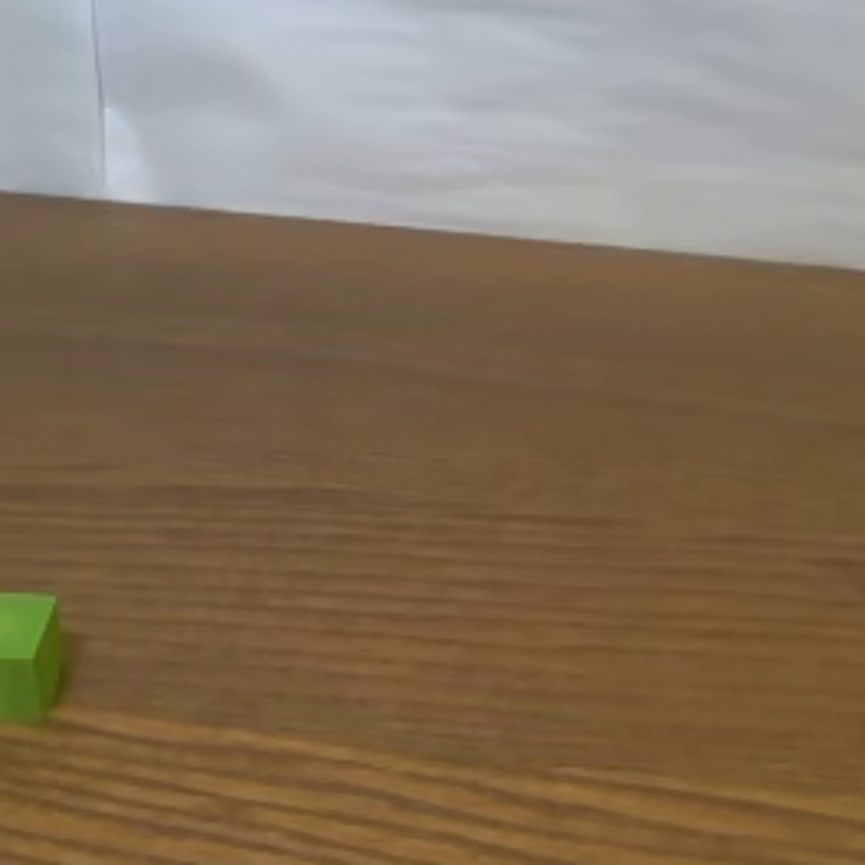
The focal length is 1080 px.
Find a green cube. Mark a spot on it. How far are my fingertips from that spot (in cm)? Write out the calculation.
Where the fingertips would meet: at (371, 750), depth ≈ 9.9 cm
Green cube: at (4, 653), depth ≈ 30.7 cm
Ahead = object depth - fingertip depth = 30.7 - 9.9 = 20.8 cm
Right of the fingertips ≈ -10.4 cm
Down from the fingertips ≈ 3.6 cm
Total distance = √(ahead² + right² + down²) = √(20.8² + (-10.4)² + 3.6²) = 23.5 cm
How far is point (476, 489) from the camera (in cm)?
42.4
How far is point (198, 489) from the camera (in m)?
0.42
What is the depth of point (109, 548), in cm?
38.5
